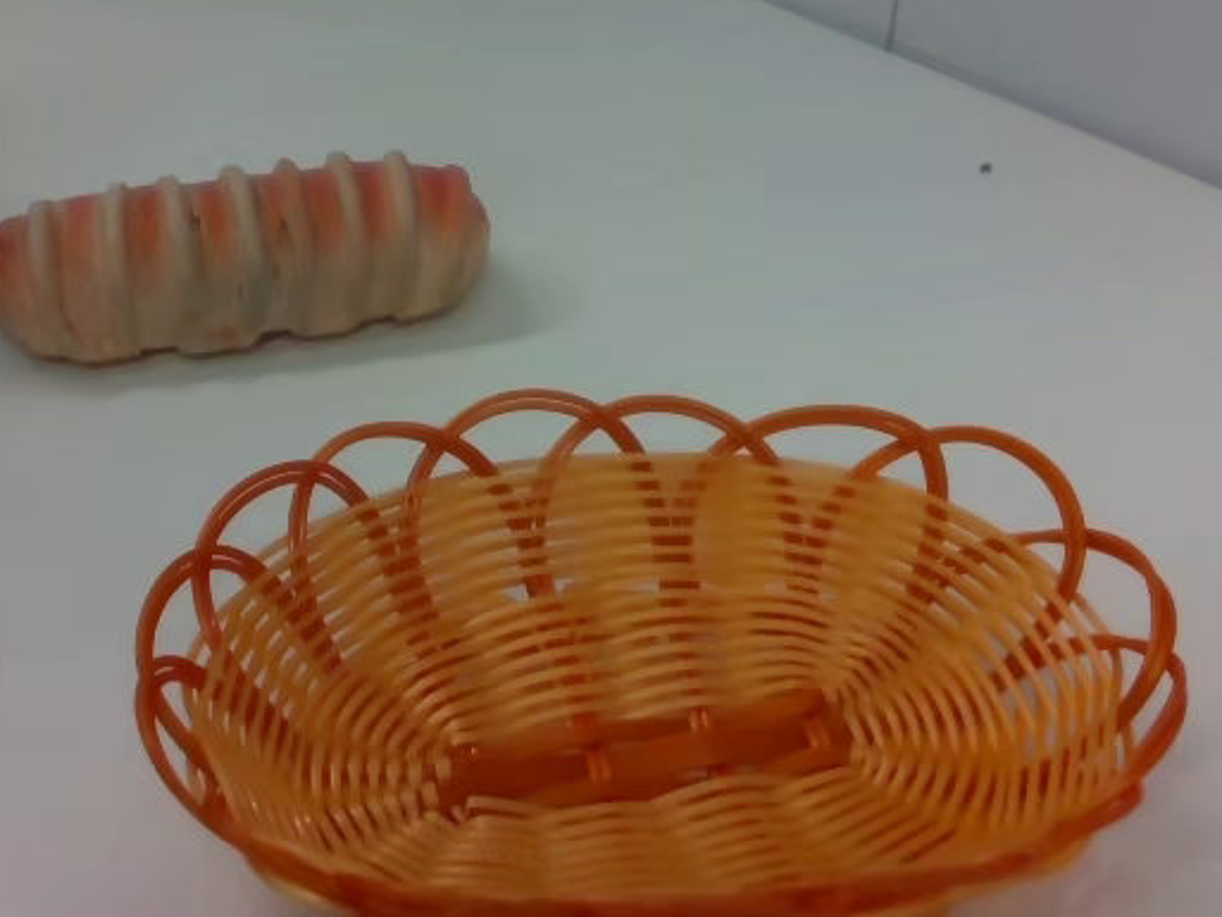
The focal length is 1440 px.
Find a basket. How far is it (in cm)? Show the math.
Location: (732, 677)
Endpoints: (139, 653), (1173, 653)
Span in the image = 1173 - 139 = 1034 px
Real span ≈ 20.6 cm
Depth = focal length · real span / span in the image = 1440 · 20.6 / 1034 = 28.7 cm
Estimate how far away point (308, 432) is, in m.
0.373
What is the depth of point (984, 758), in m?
0.260
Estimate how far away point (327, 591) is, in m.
0.289
